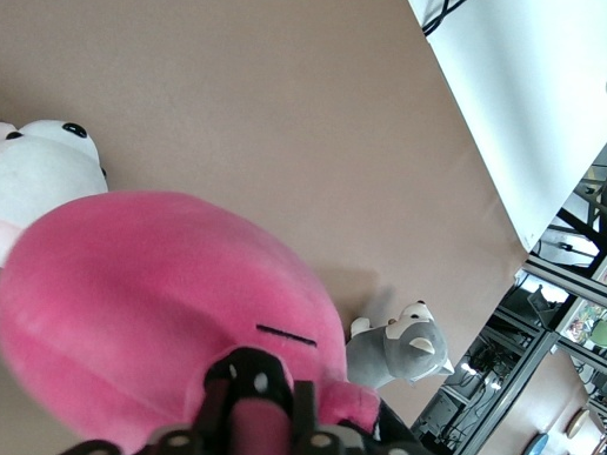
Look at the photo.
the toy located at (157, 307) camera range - 168 mm
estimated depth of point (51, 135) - 305 mm
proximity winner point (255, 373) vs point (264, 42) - point (255, 373)
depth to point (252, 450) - 120 mm
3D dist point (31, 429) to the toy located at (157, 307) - 453 mm
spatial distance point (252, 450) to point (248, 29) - 466 mm
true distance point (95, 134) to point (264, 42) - 208 mm
